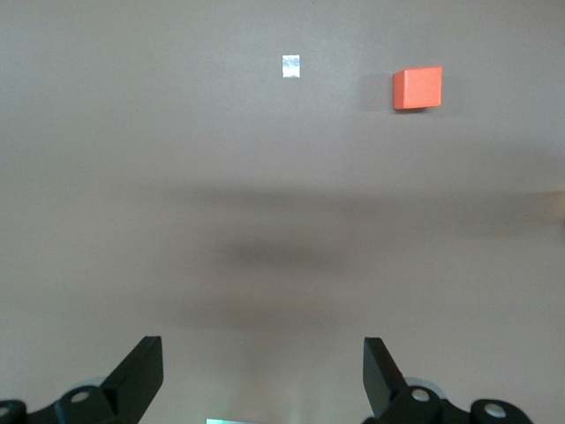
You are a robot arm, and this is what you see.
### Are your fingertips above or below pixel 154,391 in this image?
above

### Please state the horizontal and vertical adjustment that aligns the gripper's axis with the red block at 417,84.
18.3 centimeters right, 20.9 centimeters up

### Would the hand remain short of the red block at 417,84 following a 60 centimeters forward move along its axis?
no

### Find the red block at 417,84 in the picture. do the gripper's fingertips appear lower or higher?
lower

